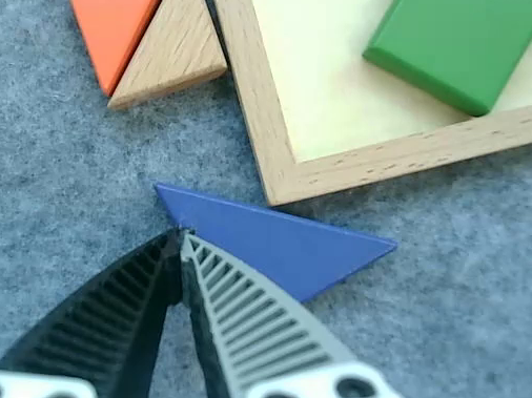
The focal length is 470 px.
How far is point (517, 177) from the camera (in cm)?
12.9
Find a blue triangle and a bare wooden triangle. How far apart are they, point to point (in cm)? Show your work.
Blue triangle: pixel (303, 255), depth: about 12.0 cm
Bare wooden triangle: pixel (177, 56), depth: about 12.7 cm
Offset in the image plane: about 6.1 cm
Depth offset = 12.7 - 12.0 = 0.7 cm
Distance = sqrt(offset in the image plane^2 + depth offset^2) = sqrt(6.1^2 + 0.7^2) = 6.1 cm
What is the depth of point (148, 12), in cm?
12.9
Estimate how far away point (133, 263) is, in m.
0.110
